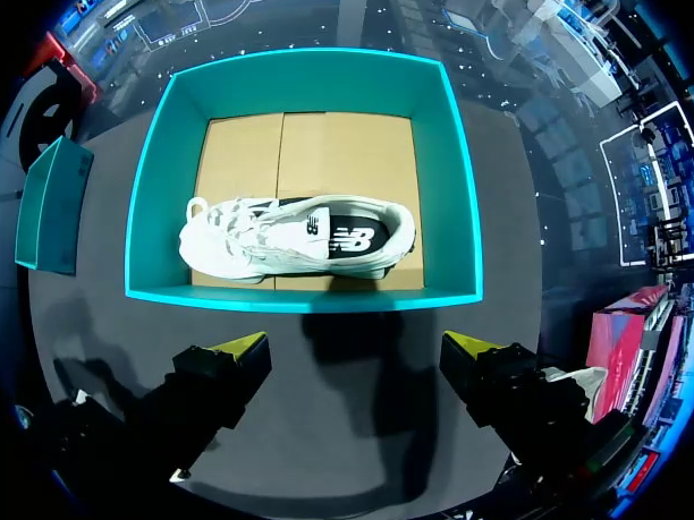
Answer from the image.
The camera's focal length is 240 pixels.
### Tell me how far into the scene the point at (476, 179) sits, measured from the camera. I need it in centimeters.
36.0 centimeters.

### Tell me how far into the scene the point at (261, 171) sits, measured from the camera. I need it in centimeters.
32.6 centimeters.

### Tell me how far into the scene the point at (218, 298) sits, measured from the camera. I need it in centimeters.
19.5 centimeters.

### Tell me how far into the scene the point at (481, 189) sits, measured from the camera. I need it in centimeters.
35.9 centimeters.

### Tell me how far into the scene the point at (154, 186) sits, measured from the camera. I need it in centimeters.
21.8 centimeters.

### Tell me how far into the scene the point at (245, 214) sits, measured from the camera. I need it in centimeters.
24.3 centimeters.

